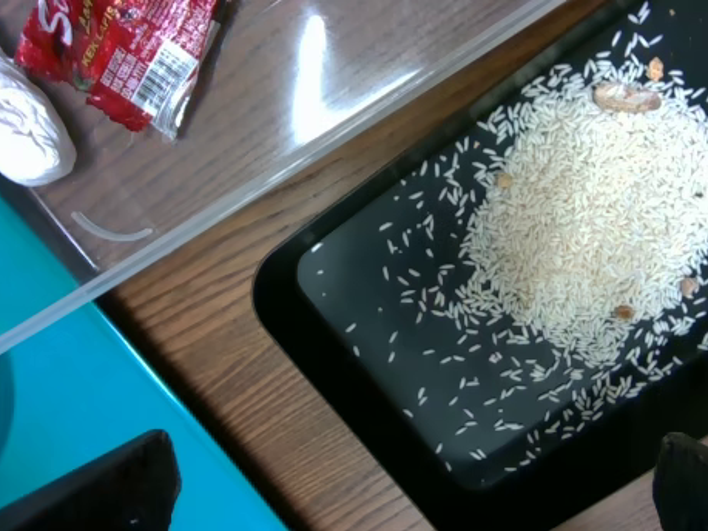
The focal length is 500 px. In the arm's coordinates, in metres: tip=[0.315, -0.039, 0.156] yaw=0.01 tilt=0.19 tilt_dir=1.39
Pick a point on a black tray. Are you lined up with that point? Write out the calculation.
Black tray: pixel (491, 507)
Where the gripper would land: (403, 269)
Gap right in the picture ≈ 0.049 m
Gap up in the picture ≈ -0.130 m
Picture right, in the arm's axes = (cos(yaw), sin(yaw)) = (cos(0.01), sin(0.01)) = (1.000, 0.010)
Picture up, in the arm's axes = (-sin(yaw), cos(yaw)) = (-0.010, 1.000)
Move = gap right × picture right + gap up × picture up = 0.049 × (1.000, 0.010) + (-0.130) × (-0.010, 1.000) = (0.050, -0.130) m
New position = tip + move = (0.315, -0.039) + (0.050, -0.130) = (0.365, -0.169) m
Distance to move = √(0.050² + (-0.130)²) = 0.139 m
Lined up (within 0.02 m)? 0.139 ≥ 0.02, so no
